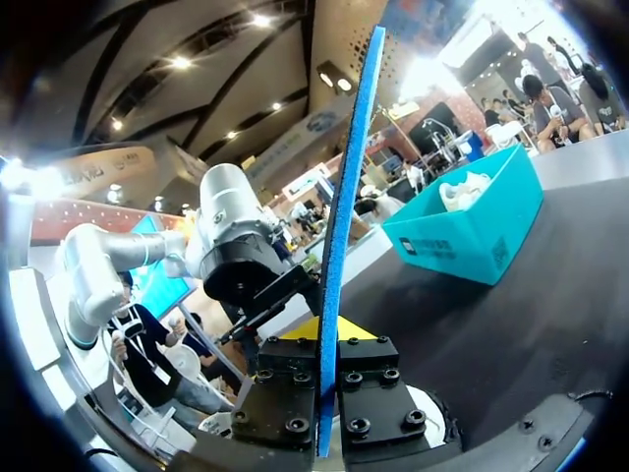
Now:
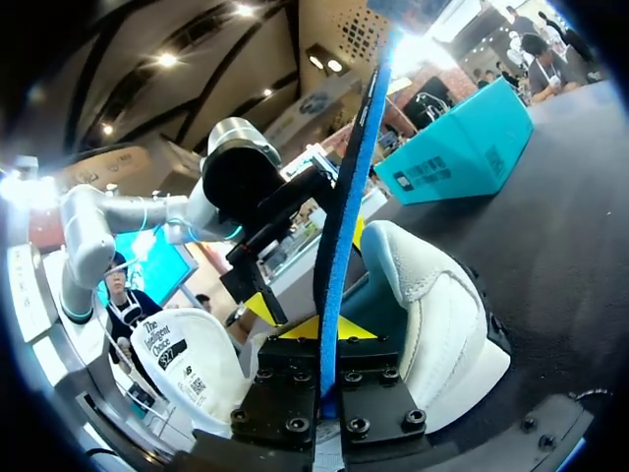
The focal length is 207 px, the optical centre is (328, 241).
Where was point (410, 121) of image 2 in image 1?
[415, 146]
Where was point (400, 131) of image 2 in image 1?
[405, 157]
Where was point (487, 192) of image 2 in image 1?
[487, 281]
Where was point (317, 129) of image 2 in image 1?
[323, 147]
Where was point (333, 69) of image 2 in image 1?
[343, 88]
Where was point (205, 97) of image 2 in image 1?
[216, 105]
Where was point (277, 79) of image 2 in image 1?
[287, 93]
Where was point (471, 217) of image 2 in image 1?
[466, 307]
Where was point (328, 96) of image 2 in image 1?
[336, 115]
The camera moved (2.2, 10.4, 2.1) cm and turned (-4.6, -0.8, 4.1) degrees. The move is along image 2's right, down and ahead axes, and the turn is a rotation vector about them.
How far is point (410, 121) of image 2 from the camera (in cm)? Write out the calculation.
Match in image 1: (415, 146)
Lens distortion: too large to triangulate
Depth ≈ 515.4 cm
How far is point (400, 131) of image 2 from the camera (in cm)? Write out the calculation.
Match in image 1: (405, 157)
Lens distortion: too large to triangulate
Depth ≈ 551.5 cm
